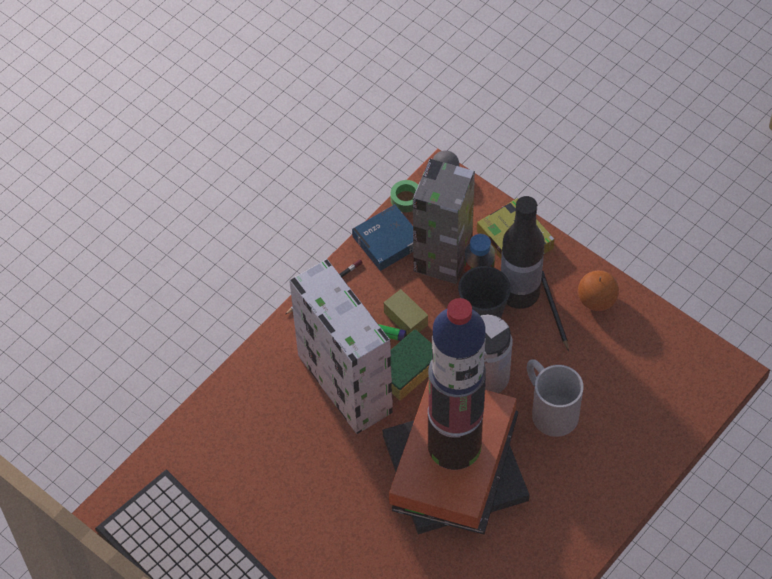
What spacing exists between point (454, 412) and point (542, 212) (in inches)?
56.18

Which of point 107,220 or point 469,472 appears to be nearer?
point 469,472

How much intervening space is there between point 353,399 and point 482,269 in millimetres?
295

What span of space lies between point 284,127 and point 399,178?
0.27 meters

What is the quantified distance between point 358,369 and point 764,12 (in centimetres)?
188.2

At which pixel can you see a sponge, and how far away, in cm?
(410, 363), 276.8 cm

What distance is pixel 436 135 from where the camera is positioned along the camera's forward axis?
13.039 ft

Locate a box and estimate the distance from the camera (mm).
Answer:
(442,220), 2746 mm

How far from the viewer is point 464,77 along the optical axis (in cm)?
405.1

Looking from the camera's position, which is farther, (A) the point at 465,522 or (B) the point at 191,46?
(B) the point at 191,46

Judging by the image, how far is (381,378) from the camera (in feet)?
8.74

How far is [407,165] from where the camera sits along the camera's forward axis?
3936 millimetres

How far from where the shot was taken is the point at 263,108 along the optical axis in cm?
401.8

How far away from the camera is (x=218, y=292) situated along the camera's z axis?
12.420 ft

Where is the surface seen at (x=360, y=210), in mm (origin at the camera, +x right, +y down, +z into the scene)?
(-51, -158, 3881)

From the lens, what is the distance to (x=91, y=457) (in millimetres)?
3603

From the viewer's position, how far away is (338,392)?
2718 millimetres

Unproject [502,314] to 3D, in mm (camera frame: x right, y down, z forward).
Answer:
(170, 36, 2821)

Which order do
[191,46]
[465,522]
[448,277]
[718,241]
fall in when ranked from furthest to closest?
[191,46], [718,241], [448,277], [465,522]
